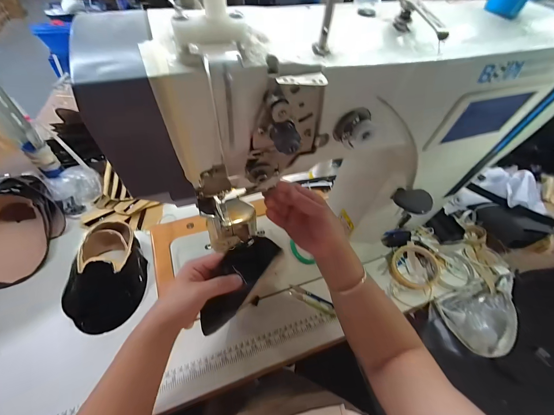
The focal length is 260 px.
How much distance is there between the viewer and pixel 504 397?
3.617 feet

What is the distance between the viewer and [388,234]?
0.564 m

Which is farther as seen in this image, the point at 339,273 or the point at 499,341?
the point at 499,341

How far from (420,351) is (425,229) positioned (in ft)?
1.056

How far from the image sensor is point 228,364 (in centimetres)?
41.9

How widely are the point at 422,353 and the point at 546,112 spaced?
37.3cm

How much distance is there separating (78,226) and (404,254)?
737 mm

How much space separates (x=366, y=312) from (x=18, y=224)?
0.732m

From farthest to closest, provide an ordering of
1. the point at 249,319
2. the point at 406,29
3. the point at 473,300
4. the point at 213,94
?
the point at 473,300, the point at 249,319, the point at 406,29, the point at 213,94

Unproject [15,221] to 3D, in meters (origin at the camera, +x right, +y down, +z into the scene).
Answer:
(-0.593, 0.031, 0.585)

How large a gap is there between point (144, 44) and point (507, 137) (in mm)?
481

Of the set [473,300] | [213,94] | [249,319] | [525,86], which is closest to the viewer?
[213,94]

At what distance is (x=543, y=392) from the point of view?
1044 mm

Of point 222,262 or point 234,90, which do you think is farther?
point 222,262

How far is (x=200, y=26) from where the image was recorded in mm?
164

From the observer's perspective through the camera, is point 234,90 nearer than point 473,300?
Yes

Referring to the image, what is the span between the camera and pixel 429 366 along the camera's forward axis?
1.097ft

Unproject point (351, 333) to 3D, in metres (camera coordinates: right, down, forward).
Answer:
(0.108, 0.184, 0.377)

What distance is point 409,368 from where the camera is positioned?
13.06 inches

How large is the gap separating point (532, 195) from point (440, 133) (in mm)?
417

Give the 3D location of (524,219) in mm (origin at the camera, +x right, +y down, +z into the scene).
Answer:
(520, 25, 544)

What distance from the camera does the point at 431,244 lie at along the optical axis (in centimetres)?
56.4

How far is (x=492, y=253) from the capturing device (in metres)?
0.568
